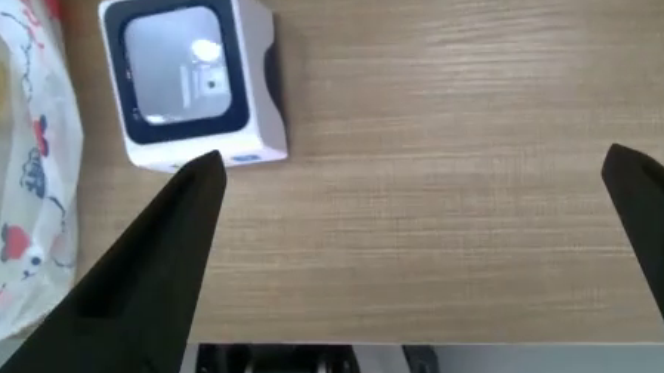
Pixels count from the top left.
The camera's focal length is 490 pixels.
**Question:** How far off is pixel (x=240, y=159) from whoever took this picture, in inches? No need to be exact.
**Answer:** Maybe 13 inches.

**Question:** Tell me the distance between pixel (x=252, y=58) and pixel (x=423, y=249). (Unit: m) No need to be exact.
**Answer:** Straight line: 0.17 meters.

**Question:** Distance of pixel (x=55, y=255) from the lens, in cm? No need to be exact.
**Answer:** The camera is 39 centimeters from pixel (x=55, y=255).

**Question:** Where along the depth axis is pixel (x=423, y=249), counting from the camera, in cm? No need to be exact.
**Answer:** I'd say 33 centimeters.

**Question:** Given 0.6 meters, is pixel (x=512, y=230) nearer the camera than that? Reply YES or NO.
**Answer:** YES

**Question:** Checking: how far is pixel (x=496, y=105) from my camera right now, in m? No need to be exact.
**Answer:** Around 0.32 meters.

